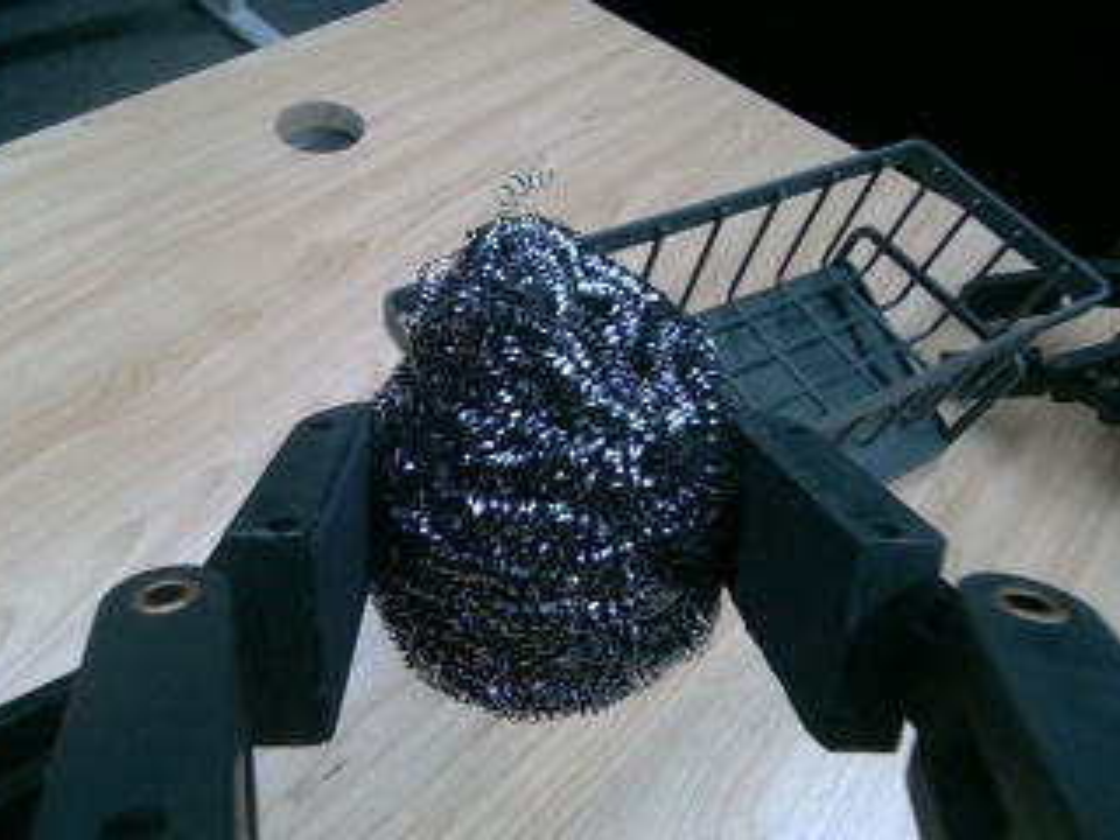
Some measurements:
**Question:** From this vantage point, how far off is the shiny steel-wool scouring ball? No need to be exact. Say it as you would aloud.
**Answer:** eight centimetres

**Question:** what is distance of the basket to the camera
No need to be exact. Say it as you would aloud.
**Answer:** thirty-four centimetres

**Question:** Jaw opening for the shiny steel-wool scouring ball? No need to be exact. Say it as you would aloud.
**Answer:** four centimetres

